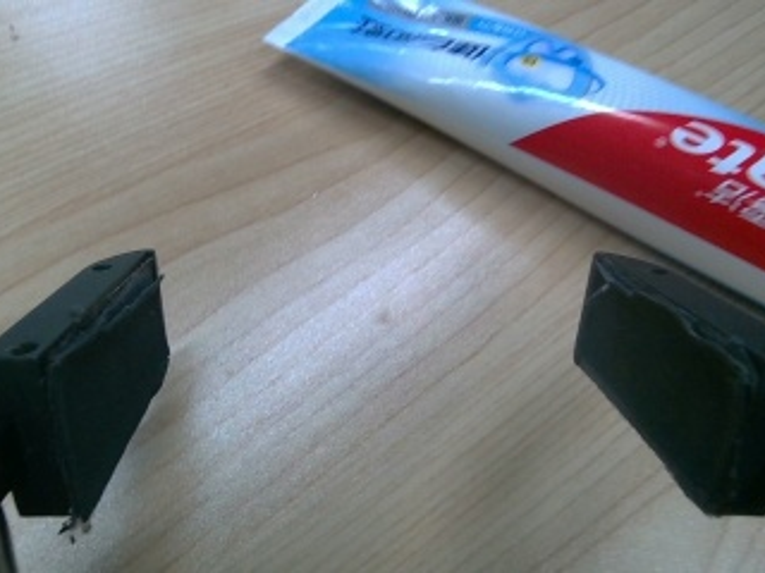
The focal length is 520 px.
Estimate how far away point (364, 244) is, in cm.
13.6
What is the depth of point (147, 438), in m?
0.11
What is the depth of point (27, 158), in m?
0.14
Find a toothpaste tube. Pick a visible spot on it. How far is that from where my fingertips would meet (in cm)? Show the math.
Where the fingertips would meet: pixel (385, 295), depth: about 11.2 cm
Toothpaste tube: pixel (665, 161), depth: about 12.4 cm
Forward = object depth - fingertip depth = 12.4 - 11.2 = 1.2 cm
Right of the fingertips: about 6.9 cm
Down from the fingertips: about -3.2 cm
Distance = sqrt(forward^2 + right^2 + down^2) = sqrt(1.2^2 + 6.9^2 + (-3.2)^2) = 7.7 cm
